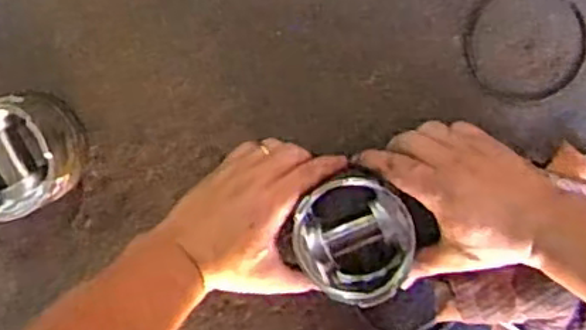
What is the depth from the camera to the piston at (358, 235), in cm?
62.6
